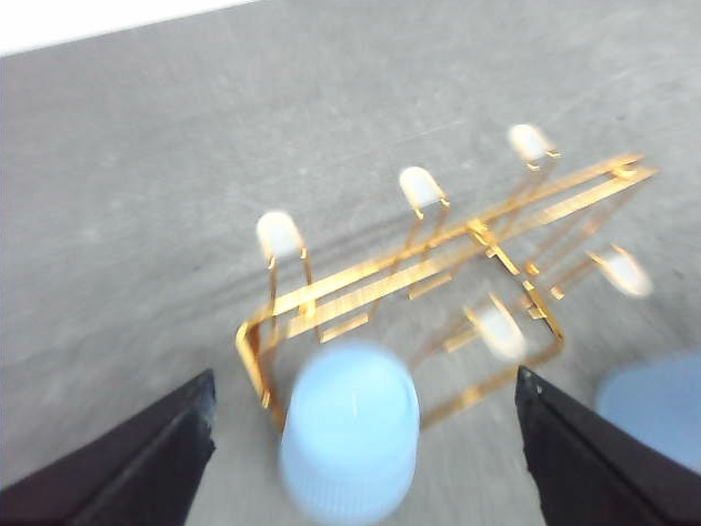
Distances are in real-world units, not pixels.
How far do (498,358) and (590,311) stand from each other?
96mm

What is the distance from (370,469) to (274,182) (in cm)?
28.5

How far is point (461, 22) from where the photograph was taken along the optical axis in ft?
1.877

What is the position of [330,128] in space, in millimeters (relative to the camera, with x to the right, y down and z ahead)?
(-19, -130, 486)

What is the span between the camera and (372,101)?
1.662 feet

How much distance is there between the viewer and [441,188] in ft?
1.527

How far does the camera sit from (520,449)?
14.38 inches

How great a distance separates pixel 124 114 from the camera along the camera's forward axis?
1.550 ft

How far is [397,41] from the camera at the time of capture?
1.800 ft

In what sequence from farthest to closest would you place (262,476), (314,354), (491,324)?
(314,354) → (262,476) → (491,324)

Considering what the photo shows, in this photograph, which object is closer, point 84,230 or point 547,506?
point 547,506

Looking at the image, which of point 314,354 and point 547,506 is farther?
point 314,354

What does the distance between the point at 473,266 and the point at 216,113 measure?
0.279 m

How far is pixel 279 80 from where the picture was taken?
0.508 m

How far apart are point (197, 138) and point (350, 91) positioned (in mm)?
157

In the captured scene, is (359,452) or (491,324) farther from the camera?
(491,324)

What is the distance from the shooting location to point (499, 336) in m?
0.250

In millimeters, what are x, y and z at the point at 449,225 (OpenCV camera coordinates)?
(88, -33, 446)

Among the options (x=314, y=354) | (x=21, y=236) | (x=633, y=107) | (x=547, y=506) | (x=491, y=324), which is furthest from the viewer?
(x=633, y=107)

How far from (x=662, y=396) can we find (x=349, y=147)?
323mm

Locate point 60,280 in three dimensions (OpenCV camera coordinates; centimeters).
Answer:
(-22.1, 1.3, 39.5)

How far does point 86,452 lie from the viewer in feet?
0.287

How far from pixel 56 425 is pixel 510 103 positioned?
48.9 cm
